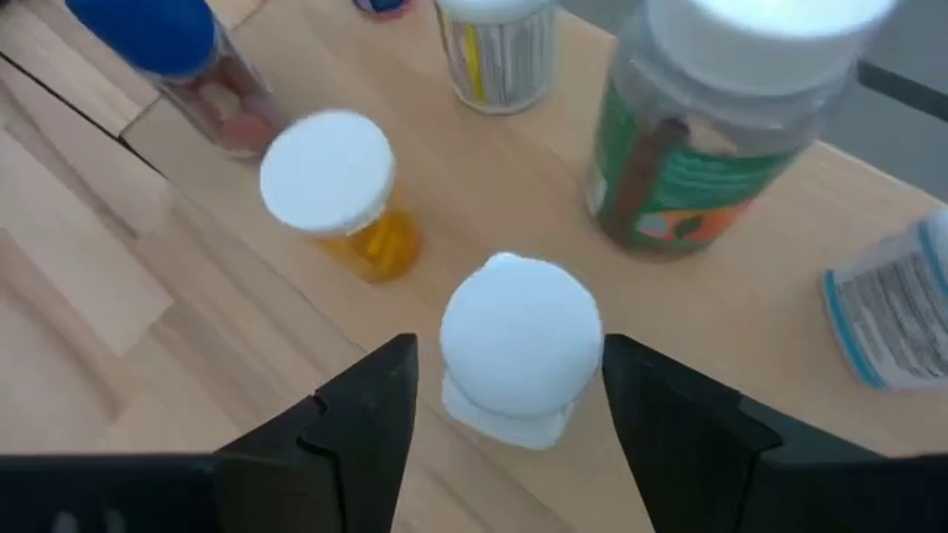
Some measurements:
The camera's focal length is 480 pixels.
If the image were flipped only top to bottom, which side of the white cap seen at (328,168) would the white-capped bottle seen at (522,326) be on, left or right? right
If the arm must stay on the far side of the white cap seen at (328,168) from the white-capped bottle seen at (522,326), which side of the white cap seen at (328,168) should it be on, right or left? left
